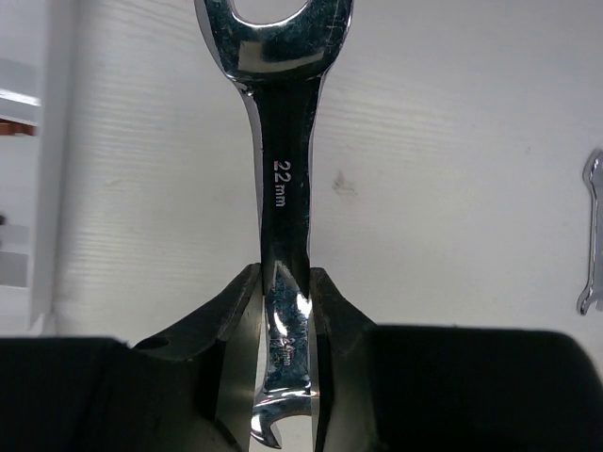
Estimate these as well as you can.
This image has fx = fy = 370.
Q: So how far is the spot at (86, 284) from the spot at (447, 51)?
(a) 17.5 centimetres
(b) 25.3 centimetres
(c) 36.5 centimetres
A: b
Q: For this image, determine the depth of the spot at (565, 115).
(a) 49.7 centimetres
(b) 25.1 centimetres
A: b
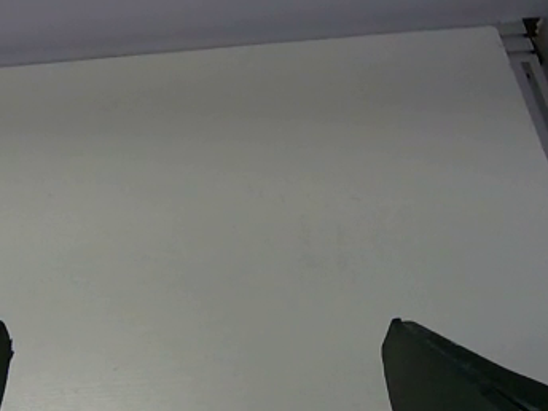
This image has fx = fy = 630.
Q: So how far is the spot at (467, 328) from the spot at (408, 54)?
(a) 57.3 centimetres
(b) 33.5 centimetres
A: b
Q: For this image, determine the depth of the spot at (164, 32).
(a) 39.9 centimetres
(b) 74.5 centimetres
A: b
